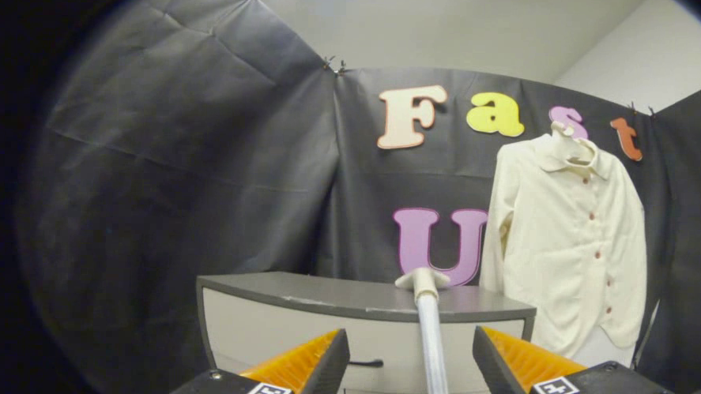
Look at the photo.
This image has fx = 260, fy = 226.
depth reading for the spot at (210, 286) = 334 mm
the white ribbed hose at pixel (435, 384) to the grey cabinet at pixel (314, 320) dist = 181 mm
the grey cabinet at pixel (314, 320) depth (from camera) = 304 mm
straight-line distance the cream button-up shirt at pixel (571, 242) to the spot at (367, 216) = 607 mm
proximity winner the dark handle at pixel (372, 363) vs the white ribbed hose at pixel (435, 384) = the white ribbed hose
the spot at (308, 196) depth beyond the cream button-up shirt at pixel (571, 242) = 386 mm
the spot at (367, 216) distance from lens = 843 mm
